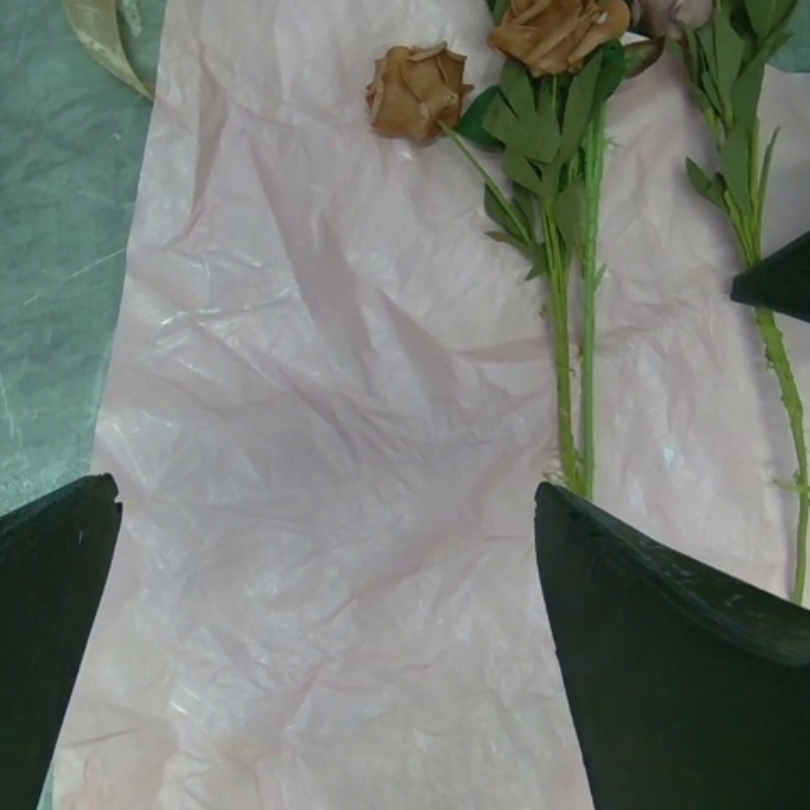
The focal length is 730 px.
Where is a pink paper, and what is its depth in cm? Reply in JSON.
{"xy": [321, 667], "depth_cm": 34.7}
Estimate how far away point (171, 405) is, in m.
0.33
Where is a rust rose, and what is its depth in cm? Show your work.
Location: (415, 91)
Edge pixels: (366, 97), (470, 89)
Apparent size = sqrt((470 - 366)**2 + (97 - 89)**2) = 104 px
Physical size ~ 4.9 cm
Distance from the camera = focal length * physical size / apparent size = 730 * 4.9 / 104 = 34.4 cm
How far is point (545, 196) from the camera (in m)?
0.34
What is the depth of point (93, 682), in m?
0.33
